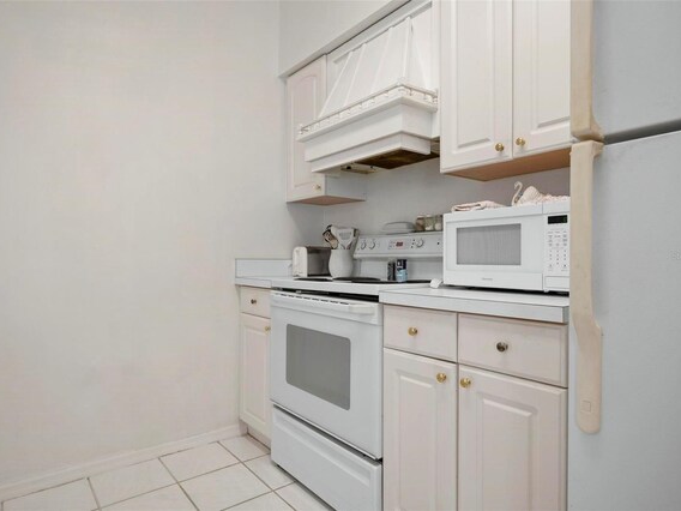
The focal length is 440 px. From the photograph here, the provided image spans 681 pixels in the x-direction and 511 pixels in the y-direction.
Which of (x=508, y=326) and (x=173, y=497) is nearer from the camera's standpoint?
(x=508, y=326)

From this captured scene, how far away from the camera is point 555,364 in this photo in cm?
115

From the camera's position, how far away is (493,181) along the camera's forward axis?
2.05 meters

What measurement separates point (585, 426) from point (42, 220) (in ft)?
7.33

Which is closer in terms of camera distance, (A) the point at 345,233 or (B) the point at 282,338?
(B) the point at 282,338

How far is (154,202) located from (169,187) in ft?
0.38

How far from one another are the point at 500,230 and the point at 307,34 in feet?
5.60

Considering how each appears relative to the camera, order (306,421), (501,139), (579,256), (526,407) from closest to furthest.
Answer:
(579,256), (526,407), (501,139), (306,421)

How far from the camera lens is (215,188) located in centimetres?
254

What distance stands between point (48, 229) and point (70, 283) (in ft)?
0.88

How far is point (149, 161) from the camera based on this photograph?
231cm

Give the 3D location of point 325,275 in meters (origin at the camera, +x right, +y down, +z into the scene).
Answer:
(-0.10, 0.12, 2.80)

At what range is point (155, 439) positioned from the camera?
233 centimetres

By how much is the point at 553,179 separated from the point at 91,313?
86.3 inches

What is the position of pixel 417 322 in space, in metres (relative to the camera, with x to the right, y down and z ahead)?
(0.26, 0.22, 1.51)

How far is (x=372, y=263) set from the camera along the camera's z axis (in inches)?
104

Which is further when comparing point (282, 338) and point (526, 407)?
point (282, 338)

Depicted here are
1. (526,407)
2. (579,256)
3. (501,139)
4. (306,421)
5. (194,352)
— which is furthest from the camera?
(194,352)

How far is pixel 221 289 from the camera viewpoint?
8.37 feet

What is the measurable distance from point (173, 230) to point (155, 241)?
11 centimetres

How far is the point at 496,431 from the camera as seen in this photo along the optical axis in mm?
1272

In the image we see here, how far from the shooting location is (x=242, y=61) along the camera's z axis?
2.64 metres

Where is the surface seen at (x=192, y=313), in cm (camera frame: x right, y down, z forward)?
(-82, 32, 245)
